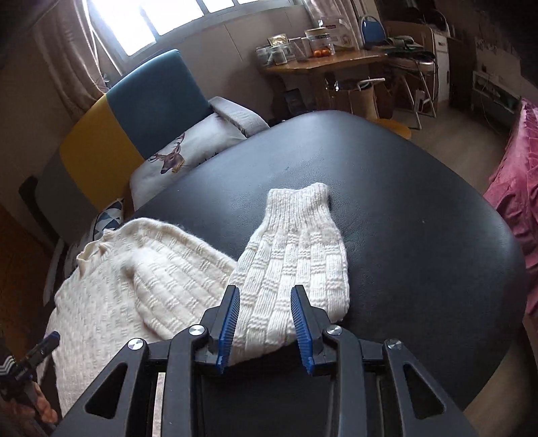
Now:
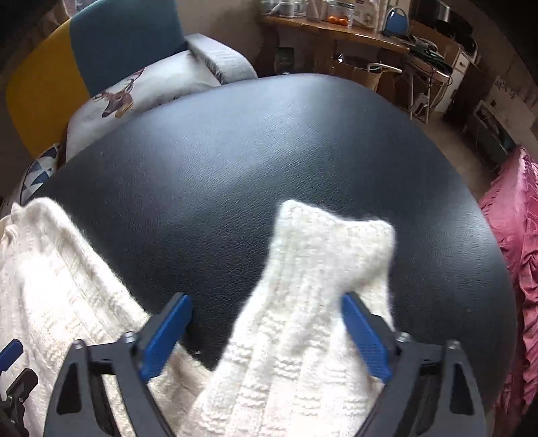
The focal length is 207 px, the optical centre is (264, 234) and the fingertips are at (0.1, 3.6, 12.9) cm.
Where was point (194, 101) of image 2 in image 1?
[230, 153]
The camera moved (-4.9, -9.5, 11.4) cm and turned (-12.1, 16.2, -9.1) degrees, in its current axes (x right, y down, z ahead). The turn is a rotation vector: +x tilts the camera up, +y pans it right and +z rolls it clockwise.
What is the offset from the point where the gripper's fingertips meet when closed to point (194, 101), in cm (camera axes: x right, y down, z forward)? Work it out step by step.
In image 1: (230, 153)
Lens distortion: too large to triangulate
Depth: about 19.9 cm
Right of the camera: about -8.4 cm
Down from the camera: about -15.8 cm
From the fingertips = (right, down, depth) - fingertips = (-8.4, -15.8, 19.9) - (0.1, 3.6, 12.9) = (-8.5, -19.4, 7.0) cm
If I closed now, would that point be between the fingertips? no
